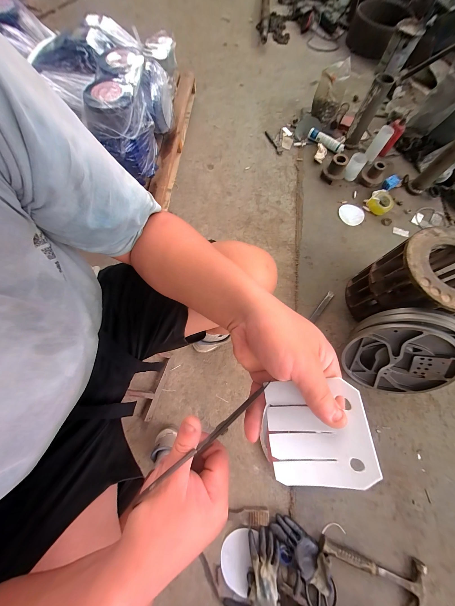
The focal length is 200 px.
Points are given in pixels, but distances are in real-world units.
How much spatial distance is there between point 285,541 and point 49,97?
112.8cm

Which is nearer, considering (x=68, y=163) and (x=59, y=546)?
(x=68, y=163)

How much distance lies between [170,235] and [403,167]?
162.2 cm

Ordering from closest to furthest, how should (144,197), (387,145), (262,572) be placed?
1. (144,197)
2. (262,572)
3. (387,145)

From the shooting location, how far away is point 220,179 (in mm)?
1137

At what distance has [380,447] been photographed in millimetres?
762

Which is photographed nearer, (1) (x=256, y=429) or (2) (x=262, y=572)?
(1) (x=256, y=429)

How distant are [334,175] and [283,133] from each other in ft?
1.50

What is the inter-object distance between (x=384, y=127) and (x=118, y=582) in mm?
1688

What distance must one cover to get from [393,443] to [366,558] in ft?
1.22

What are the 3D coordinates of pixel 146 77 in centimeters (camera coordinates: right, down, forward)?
(-33.8, -93.7, 82.8)

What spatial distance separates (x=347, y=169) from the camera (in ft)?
3.56

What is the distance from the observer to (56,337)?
214 millimetres

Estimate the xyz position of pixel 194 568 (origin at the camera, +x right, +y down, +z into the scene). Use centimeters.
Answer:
(-10.9, 87.7, 65.8)

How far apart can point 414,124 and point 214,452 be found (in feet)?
6.25

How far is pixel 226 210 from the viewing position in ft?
3.52

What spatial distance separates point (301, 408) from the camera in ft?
0.65

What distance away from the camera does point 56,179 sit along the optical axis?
17.1cm

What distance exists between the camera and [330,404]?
174 millimetres

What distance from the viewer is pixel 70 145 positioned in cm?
17.5

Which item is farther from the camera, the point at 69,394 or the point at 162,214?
the point at 162,214

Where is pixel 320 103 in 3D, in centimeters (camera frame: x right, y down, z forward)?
(54.2, -116.5, 115.9)

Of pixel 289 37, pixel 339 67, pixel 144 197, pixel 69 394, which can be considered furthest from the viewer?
pixel 289 37
